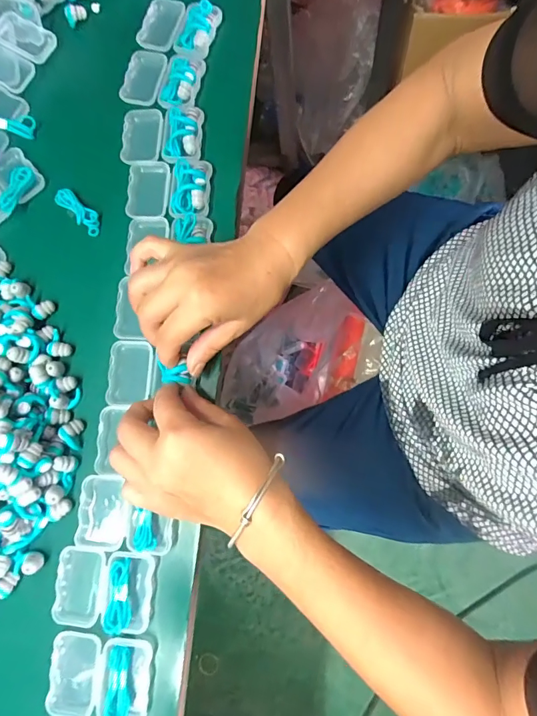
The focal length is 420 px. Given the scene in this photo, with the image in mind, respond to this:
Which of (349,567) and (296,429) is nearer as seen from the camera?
(349,567)

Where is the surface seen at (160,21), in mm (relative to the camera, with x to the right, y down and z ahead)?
(-111, -347, 431)

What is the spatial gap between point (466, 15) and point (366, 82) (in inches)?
8.22

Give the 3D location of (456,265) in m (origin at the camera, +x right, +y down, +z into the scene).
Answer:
(0.178, -0.088, 0.398)

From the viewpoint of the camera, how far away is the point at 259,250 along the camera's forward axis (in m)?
0.302

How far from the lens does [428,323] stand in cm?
40.4

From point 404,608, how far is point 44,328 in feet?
1.153

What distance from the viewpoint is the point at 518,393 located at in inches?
10.52

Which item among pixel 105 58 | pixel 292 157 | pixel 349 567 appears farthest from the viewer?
pixel 292 157

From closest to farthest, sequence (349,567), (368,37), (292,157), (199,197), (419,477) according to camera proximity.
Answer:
(349,567), (199,197), (419,477), (368,37), (292,157)

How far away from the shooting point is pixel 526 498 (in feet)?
0.903

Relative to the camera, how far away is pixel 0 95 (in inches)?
16.64

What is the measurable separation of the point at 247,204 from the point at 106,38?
60.5 cm

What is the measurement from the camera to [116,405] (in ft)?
1.144

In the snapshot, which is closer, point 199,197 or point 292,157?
point 199,197

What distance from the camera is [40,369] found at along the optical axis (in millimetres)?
349

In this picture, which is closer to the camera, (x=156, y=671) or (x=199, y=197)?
(x=156, y=671)

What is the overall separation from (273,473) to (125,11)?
1.697 ft

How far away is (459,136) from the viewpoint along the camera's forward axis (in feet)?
1.089

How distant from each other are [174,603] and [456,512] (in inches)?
10.70

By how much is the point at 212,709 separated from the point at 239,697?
2.55 inches

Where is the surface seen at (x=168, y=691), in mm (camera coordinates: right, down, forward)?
(-74, 247, 310)

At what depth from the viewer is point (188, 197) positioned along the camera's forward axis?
380 mm
